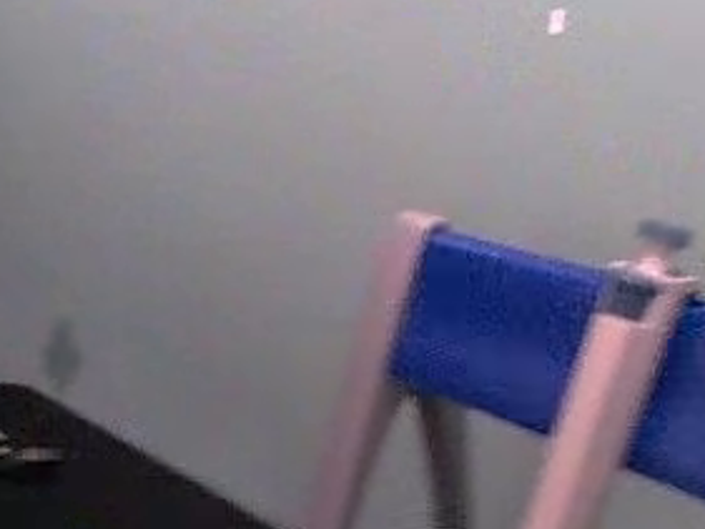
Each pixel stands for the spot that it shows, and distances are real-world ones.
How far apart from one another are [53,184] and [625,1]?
54.9 centimetres

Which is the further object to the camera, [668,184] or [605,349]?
[668,184]

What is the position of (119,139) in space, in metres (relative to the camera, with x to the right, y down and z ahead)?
(-0.181, -0.096, 0.790)

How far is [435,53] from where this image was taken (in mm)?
561

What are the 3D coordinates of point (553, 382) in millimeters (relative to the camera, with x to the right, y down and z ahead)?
(79, 46, 383)

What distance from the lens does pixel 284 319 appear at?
680mm

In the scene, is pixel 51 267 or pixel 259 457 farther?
pixel 51 267

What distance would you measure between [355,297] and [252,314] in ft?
0.35

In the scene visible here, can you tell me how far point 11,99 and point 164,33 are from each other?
0.23 meters

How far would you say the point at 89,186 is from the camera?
2.718 ft

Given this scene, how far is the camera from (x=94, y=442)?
82.8 centimetres

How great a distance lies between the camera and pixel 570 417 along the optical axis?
0.34 metres

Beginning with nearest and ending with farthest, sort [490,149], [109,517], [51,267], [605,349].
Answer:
1. [605,349]
2. [490,149]
3. [109,517]
4. [51,267]

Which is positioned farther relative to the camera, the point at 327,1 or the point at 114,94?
the point at 114,94

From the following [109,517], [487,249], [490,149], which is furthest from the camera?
[109,517]

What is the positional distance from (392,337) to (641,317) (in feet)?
0.43

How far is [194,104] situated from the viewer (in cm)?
71.9

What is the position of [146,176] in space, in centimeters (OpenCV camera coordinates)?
(-15.6, -6.5, 77.1)

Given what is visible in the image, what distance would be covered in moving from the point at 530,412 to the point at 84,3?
1.826 feet

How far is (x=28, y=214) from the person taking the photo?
904mm

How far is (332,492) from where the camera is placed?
17.50 inches

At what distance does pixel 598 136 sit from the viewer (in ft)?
1.63

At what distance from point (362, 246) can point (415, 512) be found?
172 millimetres
